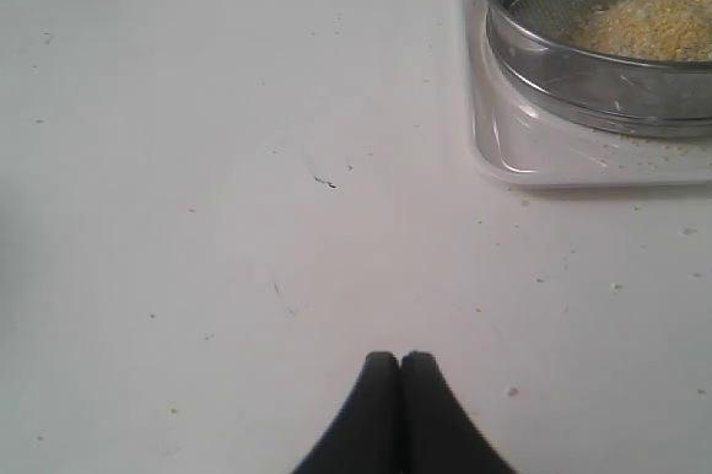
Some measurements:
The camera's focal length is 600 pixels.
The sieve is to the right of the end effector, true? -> Yes.
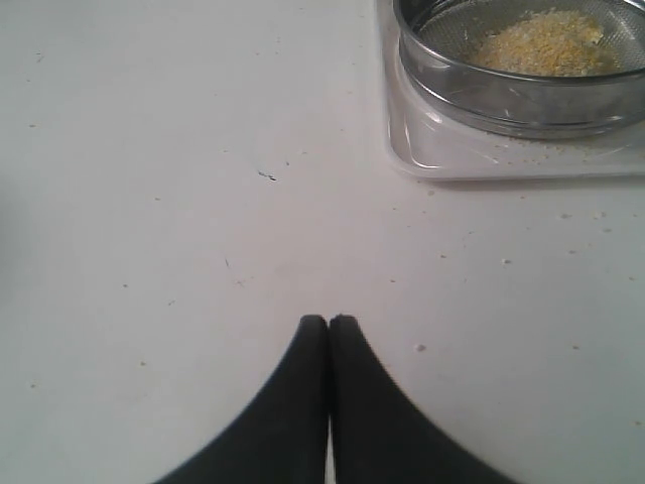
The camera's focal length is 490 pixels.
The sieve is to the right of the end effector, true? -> Yes.
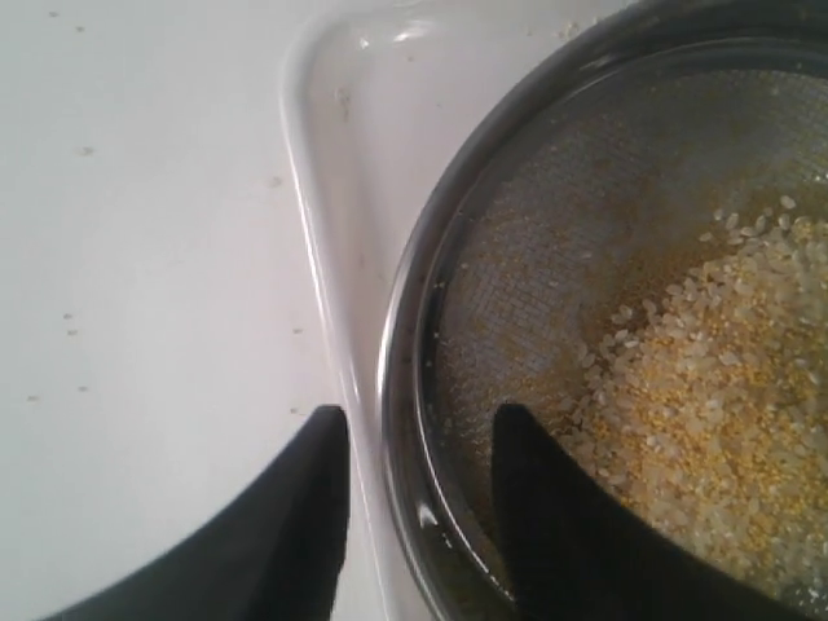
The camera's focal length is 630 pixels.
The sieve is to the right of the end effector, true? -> Yes.
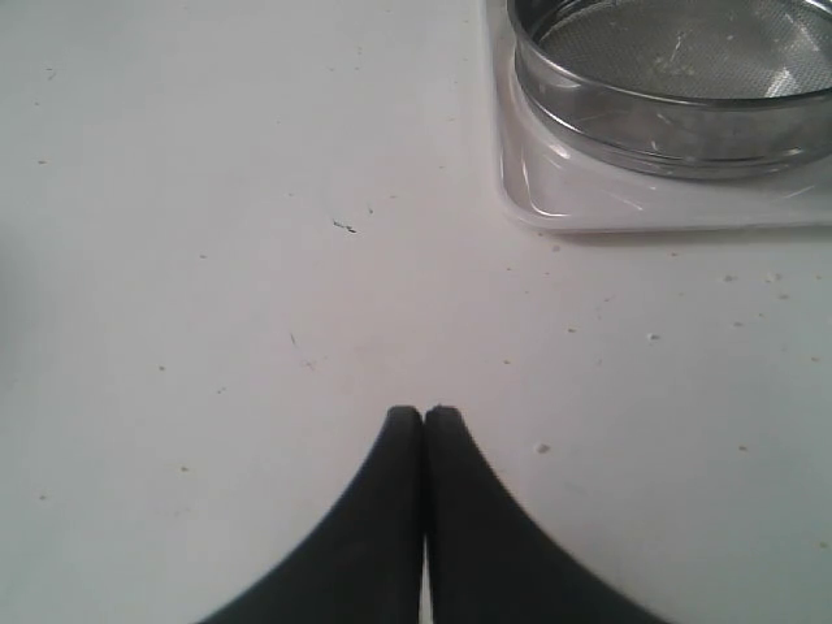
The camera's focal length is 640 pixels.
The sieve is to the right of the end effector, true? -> Yes.
